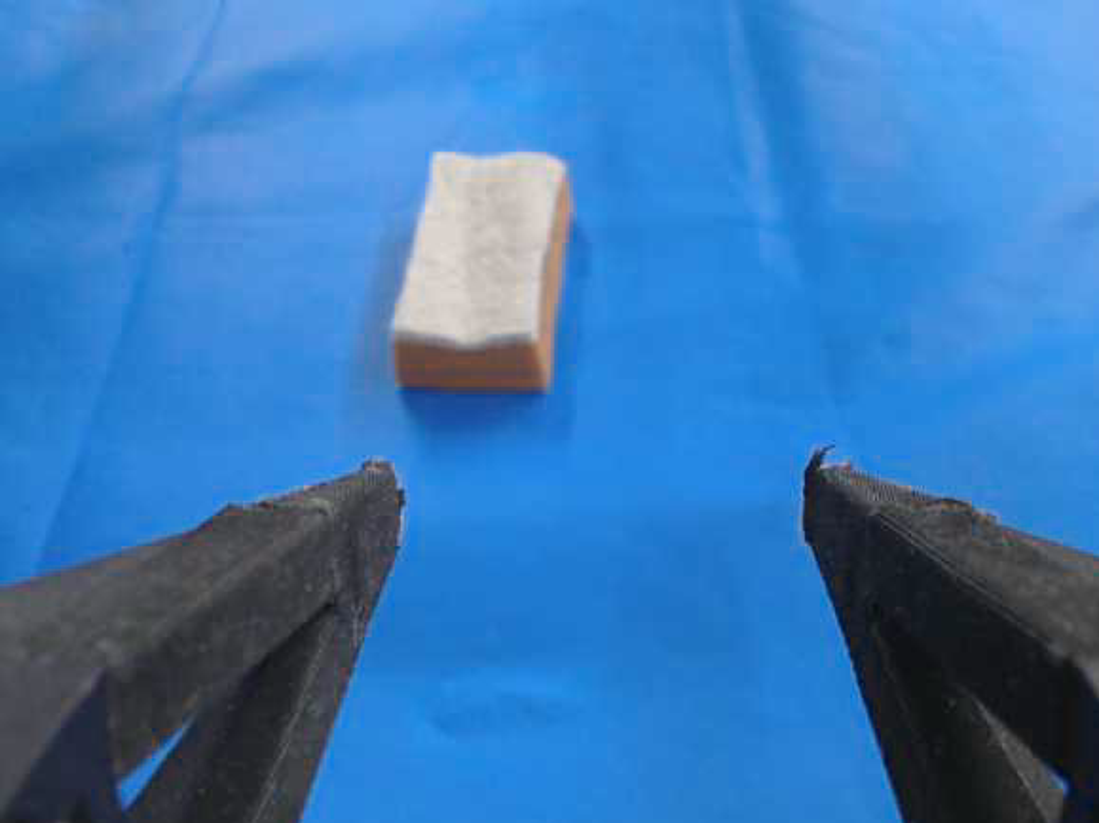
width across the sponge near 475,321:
6 centimeters.
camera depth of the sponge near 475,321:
44 centimeters.
